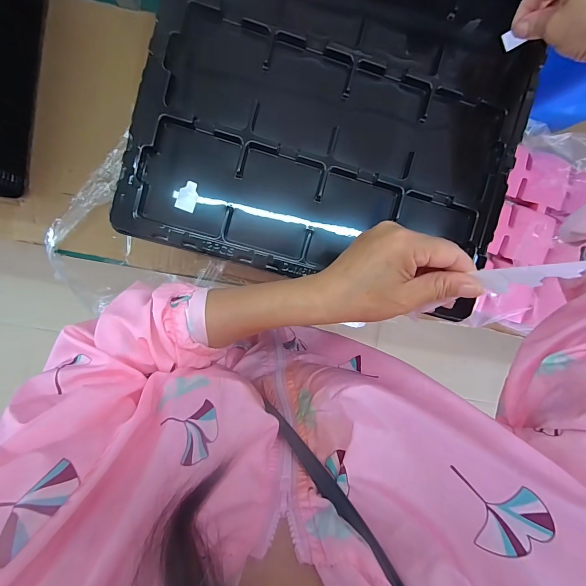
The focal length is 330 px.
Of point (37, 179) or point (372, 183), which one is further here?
point (37, 179)

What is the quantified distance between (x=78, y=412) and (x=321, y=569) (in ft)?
0.552

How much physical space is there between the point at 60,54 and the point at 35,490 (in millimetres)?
672

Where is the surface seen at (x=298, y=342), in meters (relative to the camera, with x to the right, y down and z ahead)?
(0.007, 0.066, 0.435)

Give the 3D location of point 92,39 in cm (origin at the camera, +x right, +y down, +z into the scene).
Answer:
(-33.7, -42.7, 54.9)

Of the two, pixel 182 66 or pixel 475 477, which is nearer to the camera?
pixel 475 477

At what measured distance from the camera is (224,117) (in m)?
0.318

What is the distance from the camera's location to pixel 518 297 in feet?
1.641

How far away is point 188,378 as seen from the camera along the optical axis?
9.80 inches

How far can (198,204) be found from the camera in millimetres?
320

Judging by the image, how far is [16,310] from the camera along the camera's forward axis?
1424mm

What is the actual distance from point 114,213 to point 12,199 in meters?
0.380

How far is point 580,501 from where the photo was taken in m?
0.162

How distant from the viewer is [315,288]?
23.6 centimetres

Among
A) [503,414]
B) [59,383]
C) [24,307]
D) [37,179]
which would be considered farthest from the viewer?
[24,307]

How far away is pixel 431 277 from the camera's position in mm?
228

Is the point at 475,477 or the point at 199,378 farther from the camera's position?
the point at 199,378

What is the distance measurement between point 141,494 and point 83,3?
737 millimetres

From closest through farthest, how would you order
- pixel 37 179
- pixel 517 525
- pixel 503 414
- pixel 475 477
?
pixel 517 525, pixel 475 477, pixel 503 414, pixel 37 179

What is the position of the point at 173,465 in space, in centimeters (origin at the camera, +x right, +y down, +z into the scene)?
(-6.9, 10.0, 19.0)

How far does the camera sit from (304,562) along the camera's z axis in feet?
0.531

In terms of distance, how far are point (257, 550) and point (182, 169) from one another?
0.997 feet

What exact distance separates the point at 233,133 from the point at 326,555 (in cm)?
32.4
